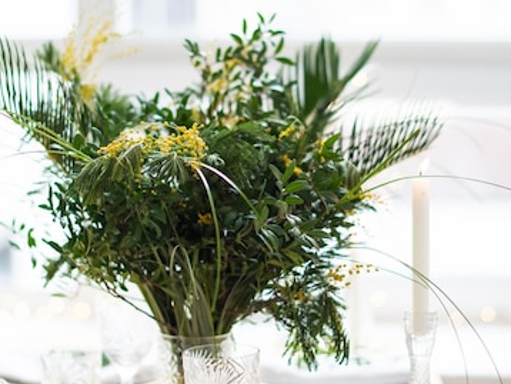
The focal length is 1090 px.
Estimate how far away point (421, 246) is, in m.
1.47
